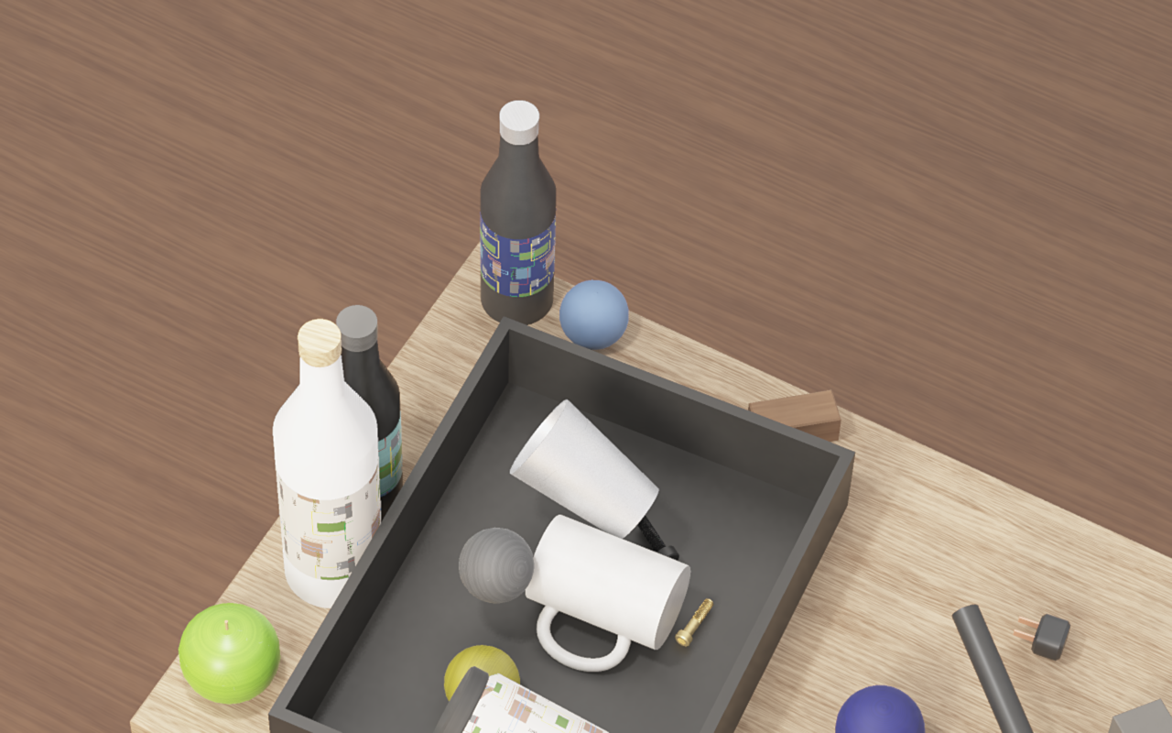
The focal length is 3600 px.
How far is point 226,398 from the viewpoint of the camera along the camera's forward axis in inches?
158.43

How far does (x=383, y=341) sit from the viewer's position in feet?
13.369

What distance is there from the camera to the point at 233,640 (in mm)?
2668

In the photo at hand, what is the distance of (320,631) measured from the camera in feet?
8.750

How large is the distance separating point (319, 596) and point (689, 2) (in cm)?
177.4

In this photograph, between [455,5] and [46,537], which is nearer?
[46,537]

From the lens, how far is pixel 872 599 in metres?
2.783

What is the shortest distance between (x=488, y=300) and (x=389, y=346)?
1162 millimetres

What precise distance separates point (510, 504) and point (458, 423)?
0.265 ft

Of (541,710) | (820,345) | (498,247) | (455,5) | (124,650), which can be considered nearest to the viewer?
(541,710)

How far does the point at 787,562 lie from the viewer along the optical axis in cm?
271.3

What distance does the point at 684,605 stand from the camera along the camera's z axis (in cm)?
277.3

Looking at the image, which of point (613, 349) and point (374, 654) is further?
point (613, 349)

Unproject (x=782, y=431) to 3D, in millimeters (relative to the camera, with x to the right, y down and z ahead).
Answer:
(152, 50, 2783)

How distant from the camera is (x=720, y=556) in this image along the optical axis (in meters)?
2.800

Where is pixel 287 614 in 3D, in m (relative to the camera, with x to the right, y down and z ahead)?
(-0.229, 0.190, 2.763)

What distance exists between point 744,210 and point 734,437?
1.407m
